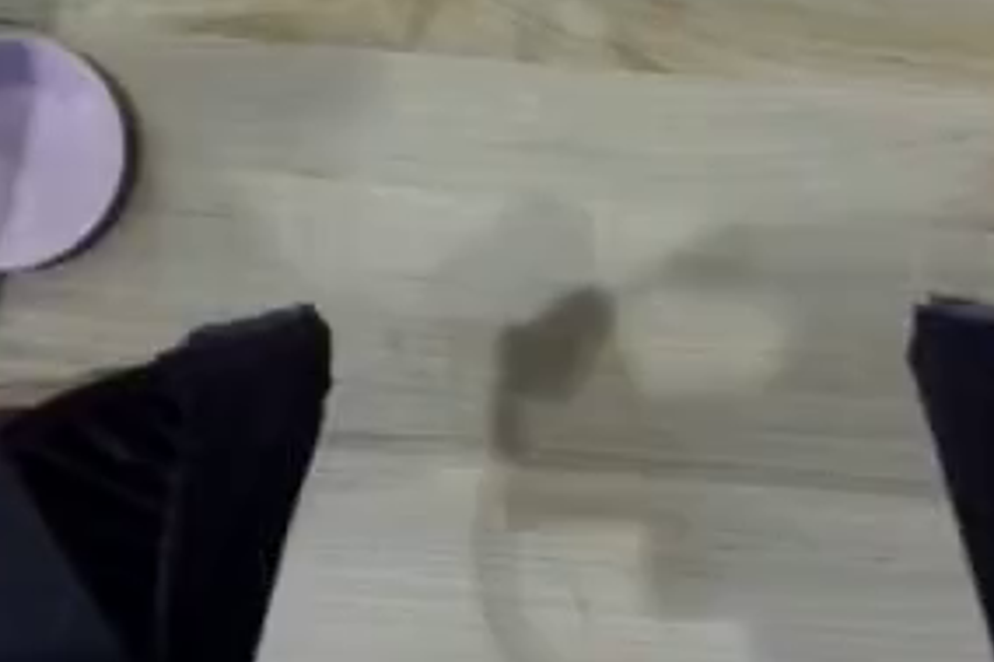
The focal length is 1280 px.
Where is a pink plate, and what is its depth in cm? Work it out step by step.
Pixel: (8, 134)
Edges: (8, 36), (8, 271)
Size in pixels = 271 - 36 = 235 px
Physical size ≈ 7.9 cm
Distance from the camera = focal length × physical size / size in pixels = 1280 × 7.9 / 235 = 43.0 cm
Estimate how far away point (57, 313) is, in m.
0.434
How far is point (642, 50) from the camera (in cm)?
43.9
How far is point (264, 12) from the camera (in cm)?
44.1
